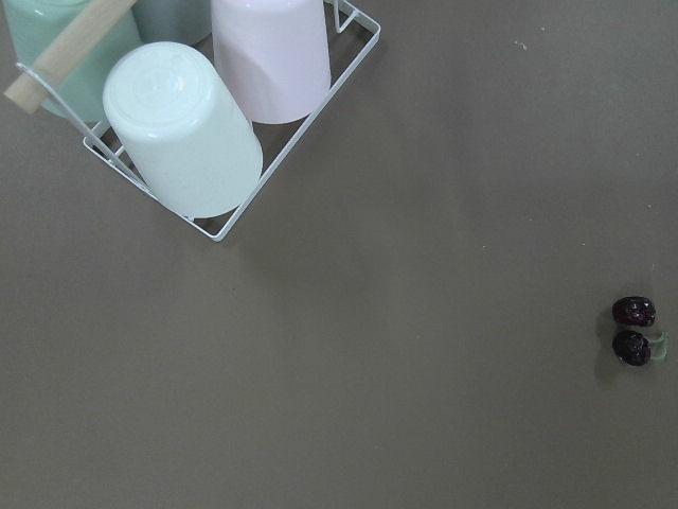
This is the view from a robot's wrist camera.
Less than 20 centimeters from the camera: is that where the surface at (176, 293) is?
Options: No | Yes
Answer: No
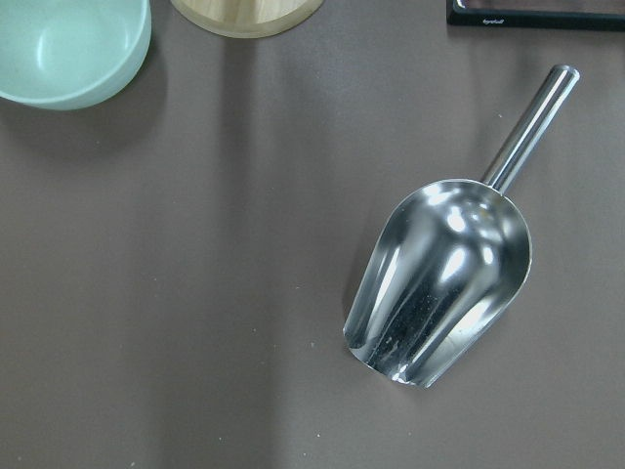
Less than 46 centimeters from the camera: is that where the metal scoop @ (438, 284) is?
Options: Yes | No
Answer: Yes
